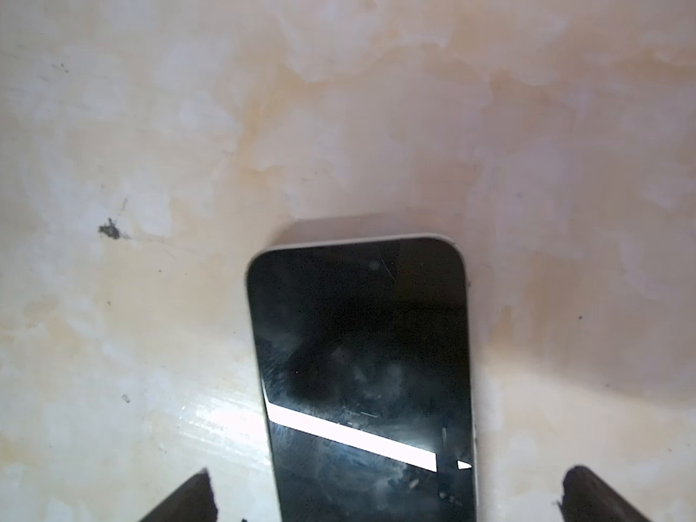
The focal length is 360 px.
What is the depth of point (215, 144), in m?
0.118
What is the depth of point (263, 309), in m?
0.118
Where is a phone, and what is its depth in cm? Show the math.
Pixel: (358, 311)
Edges: (270, 437), (472, 426)
Size in the image = sqrt((472 - 270)^2 + (437 - 426)^2) = 202 px
True size ≈ 7.0 cm
Distance = focal length * true size / size in the image = 360 * 7.0 / 202 = 12.5 cm
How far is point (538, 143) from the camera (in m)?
0.109
